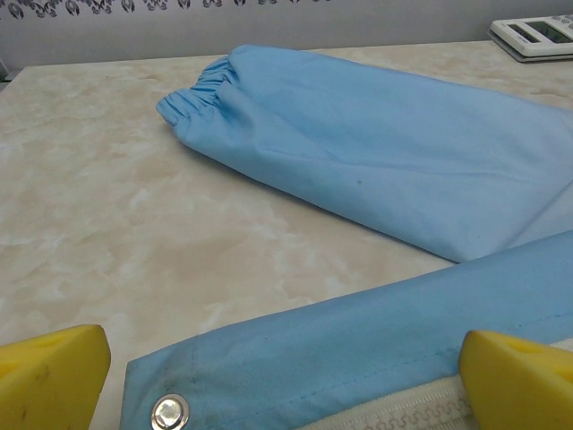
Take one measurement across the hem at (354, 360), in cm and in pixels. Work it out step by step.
Physical size ~ 3.2 cm
Opposite edges: (338, 299), (366, 400)
Size in the image = sqrt((366 - 338)**2 + (400 - 299)**2) = 105 px
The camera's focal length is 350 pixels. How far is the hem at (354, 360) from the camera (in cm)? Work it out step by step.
Depth = focal length * physical size / size in the image = 350 * 3.2 / 105 = 10.7 cm
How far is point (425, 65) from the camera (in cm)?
34.7
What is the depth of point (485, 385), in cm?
8.4
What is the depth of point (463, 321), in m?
0.109
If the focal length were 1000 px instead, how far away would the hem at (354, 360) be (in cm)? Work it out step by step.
Depth = focal length * physical size / size in the image = 1000 * 3.2 / 105 = 30.5 cm
